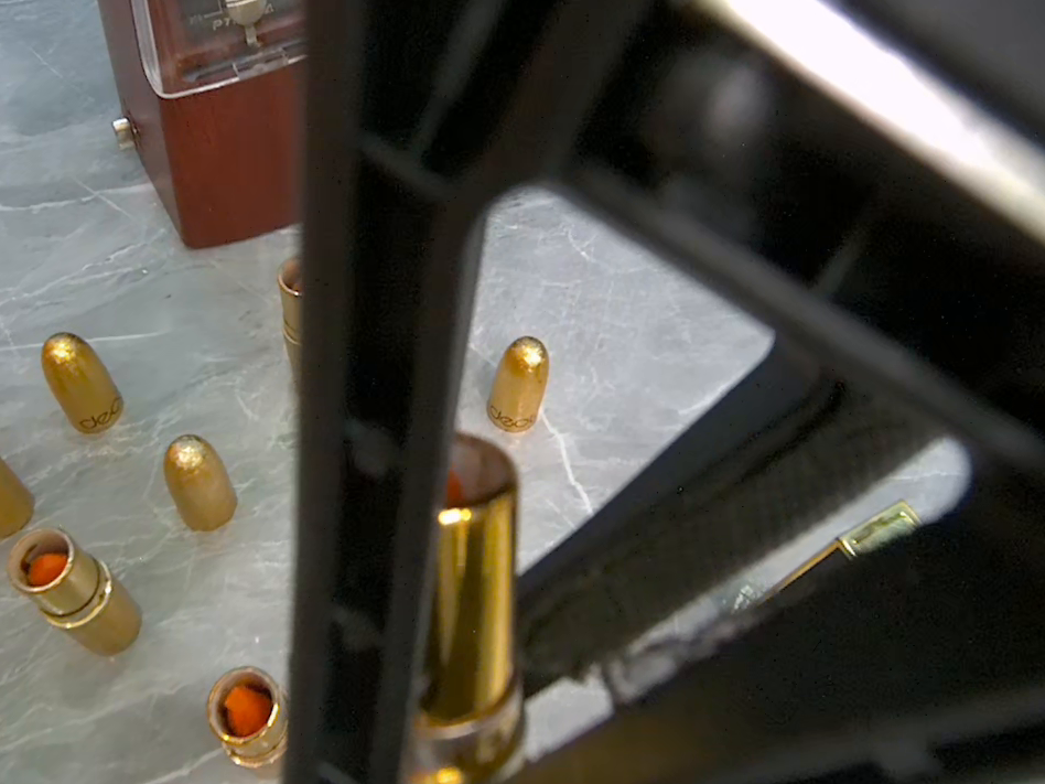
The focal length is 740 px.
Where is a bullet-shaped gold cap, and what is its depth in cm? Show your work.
Location: (76, 372)
Endpoints: (51, 336), (108, 426)
Size in pixels = √((108 − 51)² + (426 − 336)²) = 107 px
Real size ≈ 3.8 cm
Distance from the camera = focal length × real size / size in pixels = 740 × 3.8 / 107 = 26.3 cm
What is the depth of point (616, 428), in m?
0.281
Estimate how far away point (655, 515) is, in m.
0.082
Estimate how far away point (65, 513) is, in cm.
25.5
